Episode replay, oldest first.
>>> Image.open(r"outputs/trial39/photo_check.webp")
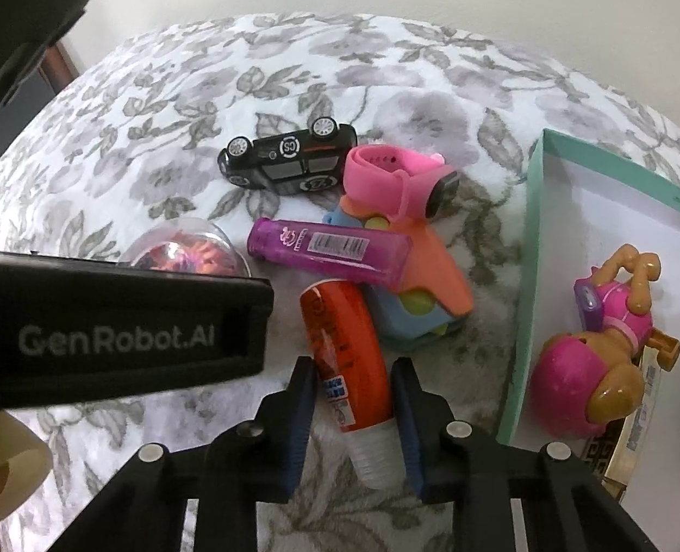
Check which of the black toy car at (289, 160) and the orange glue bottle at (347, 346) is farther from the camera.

Probably the black toy car.

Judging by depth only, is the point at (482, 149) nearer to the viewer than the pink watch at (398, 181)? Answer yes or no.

No

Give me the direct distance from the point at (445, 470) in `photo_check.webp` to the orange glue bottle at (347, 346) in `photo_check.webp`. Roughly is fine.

52 mm or so.

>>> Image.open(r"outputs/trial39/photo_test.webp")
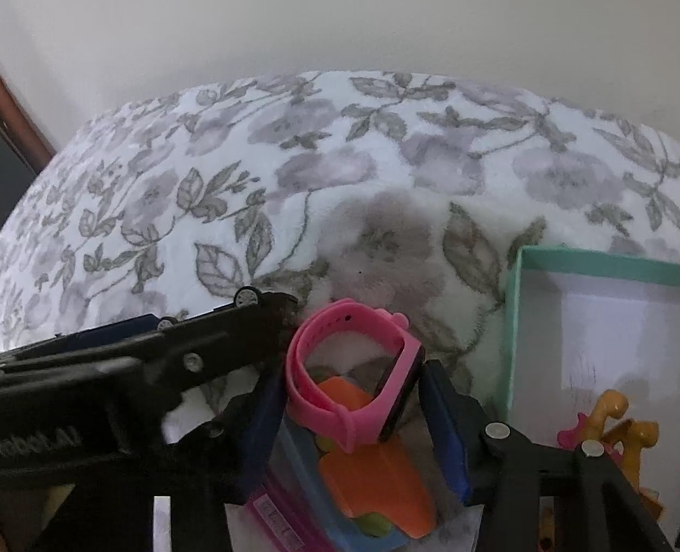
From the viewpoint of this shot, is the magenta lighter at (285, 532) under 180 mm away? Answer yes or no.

Yes

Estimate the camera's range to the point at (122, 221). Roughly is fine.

I'd say 245 mm.

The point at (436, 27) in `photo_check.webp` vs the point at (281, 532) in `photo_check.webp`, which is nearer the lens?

The point at (281, 532) in `photo_check.webp` is in front.

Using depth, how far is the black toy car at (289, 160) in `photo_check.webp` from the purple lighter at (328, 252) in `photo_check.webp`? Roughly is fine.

About 58 mm.

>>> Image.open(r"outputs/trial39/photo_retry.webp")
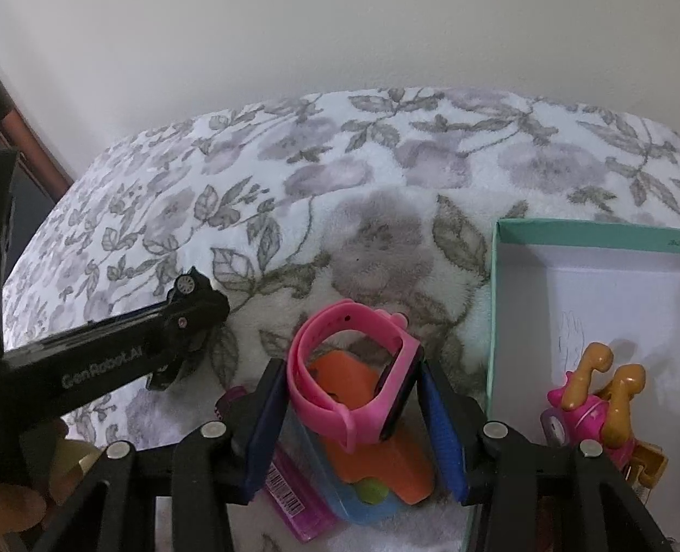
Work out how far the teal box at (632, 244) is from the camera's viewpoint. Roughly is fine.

About 114 mm from the camera.

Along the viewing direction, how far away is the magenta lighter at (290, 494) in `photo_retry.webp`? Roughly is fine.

It's roughly 113 mm from the lens.

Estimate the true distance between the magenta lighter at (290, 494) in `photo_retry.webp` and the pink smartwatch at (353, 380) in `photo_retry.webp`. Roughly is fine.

Best guess: 55 mm.

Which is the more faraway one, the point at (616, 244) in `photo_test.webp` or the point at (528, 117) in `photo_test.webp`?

The point at (528, 117) in `photo_test.webp`.

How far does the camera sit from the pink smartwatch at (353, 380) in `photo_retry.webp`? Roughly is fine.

It's roughly 124 mm from the lens.

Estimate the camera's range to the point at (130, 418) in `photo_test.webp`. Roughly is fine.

It's roughly 62 mm from the lens.

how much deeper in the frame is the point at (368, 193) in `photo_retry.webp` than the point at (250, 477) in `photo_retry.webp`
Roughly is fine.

About 137 mm.

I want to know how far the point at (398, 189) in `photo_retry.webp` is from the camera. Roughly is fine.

Roughly 200 mm.

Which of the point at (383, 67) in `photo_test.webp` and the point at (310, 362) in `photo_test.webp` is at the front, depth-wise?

Pretty sure it's the point at (310, 362) in `photo_test.webp`.

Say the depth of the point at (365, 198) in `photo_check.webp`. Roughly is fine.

Depth: 127 mm.

